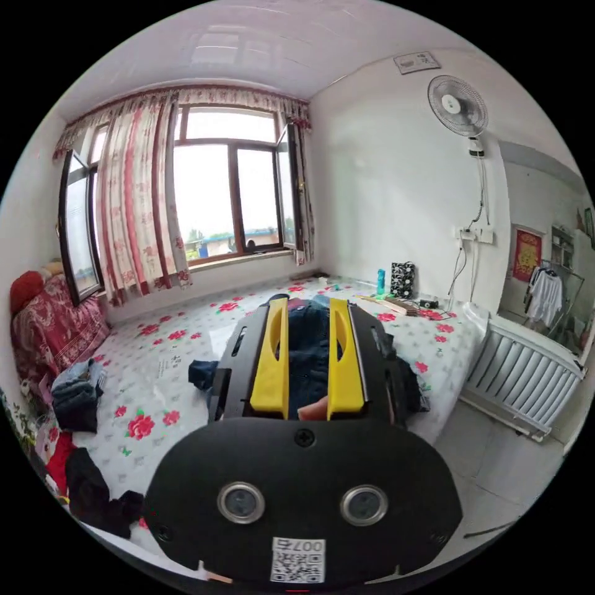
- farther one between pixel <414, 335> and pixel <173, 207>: Pixel <173, 207>.
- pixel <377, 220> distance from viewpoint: 1.65 meters.
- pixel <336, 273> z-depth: 2.36 meters.
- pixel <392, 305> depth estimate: 1.35 meters.
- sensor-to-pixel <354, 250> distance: 2.02 meters.
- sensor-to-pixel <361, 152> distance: 1.47 meters.
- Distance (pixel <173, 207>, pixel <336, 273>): 2.13 meters.
